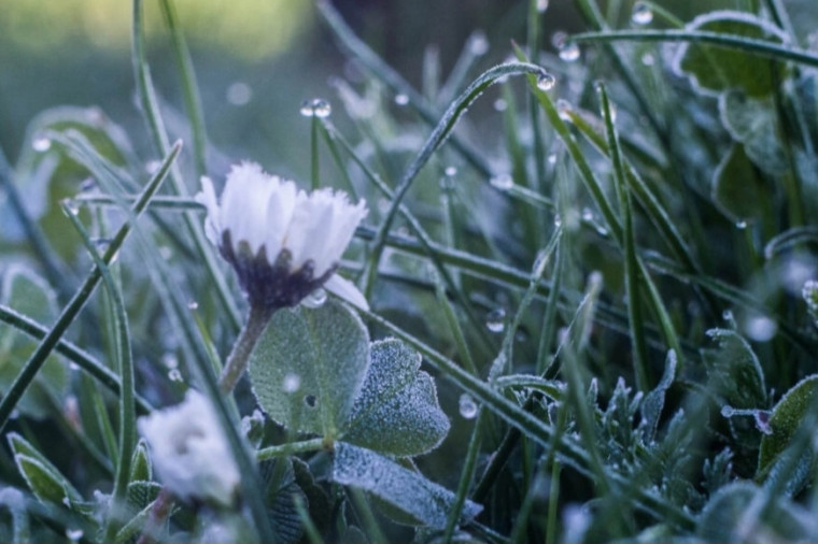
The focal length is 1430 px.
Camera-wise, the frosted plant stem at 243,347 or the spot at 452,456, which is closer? frosted plant stem at 243,347
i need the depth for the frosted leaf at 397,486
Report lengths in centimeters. 13.3
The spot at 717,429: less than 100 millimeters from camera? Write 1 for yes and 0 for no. 0
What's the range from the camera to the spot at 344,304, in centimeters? 14.3
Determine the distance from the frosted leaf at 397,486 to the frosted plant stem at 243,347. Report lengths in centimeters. 2.0
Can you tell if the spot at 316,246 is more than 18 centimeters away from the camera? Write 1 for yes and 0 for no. 0
